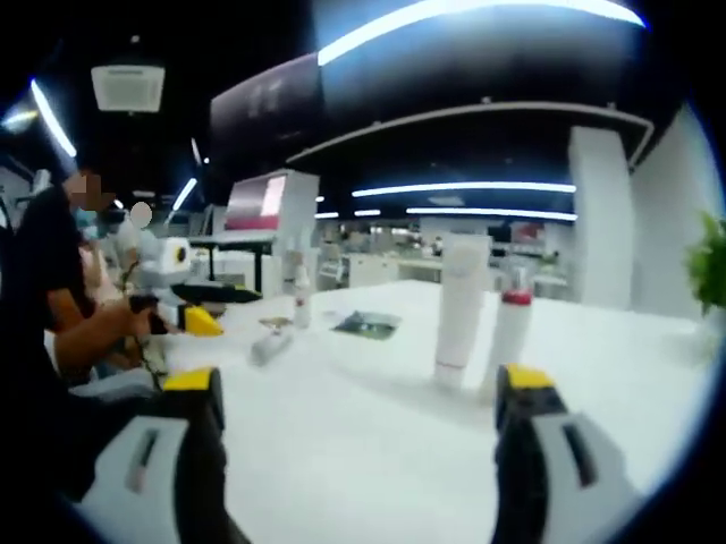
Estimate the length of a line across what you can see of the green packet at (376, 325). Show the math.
Actual size ≈ 11.6 cm
Opposite edges: (343, 319), (395, 329)
Size in pixels = √((395 − 343)² + (329 − 319)²) = 53 px
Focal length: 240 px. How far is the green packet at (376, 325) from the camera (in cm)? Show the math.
Depth = focal length × actual size ÷ size in pixels = 240 × 11.6 ÷ 53 = 52.5 cm
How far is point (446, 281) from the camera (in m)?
0.258
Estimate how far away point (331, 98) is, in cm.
243.0
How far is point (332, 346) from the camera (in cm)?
37.9
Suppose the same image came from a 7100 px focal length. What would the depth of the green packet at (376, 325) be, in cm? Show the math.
Depth = focal length × actual size ÷ size in pixels = 7100 × 11.6 ÷ 53 = 1554.0 cm
